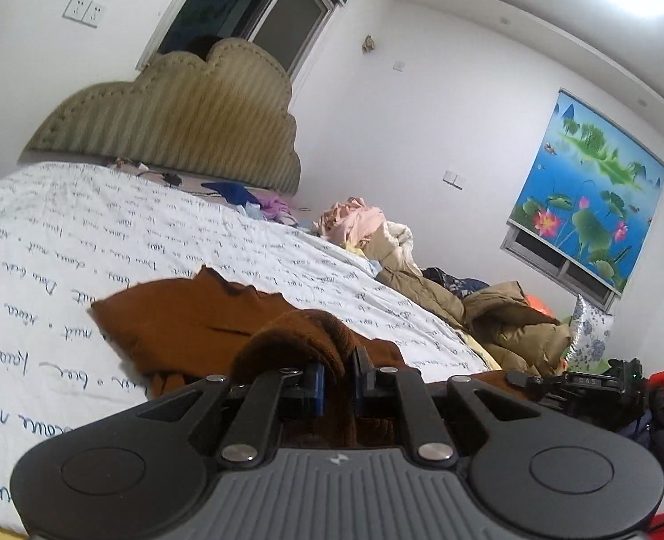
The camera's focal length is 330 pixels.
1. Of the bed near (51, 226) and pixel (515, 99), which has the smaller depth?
bed near (51, 226)
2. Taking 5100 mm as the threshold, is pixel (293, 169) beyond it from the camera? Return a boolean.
False
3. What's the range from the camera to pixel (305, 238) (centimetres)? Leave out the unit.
107.5
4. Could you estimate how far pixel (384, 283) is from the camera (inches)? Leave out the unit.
38.0
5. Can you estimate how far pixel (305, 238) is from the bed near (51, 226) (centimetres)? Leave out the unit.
78.3
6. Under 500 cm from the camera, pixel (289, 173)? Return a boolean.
True
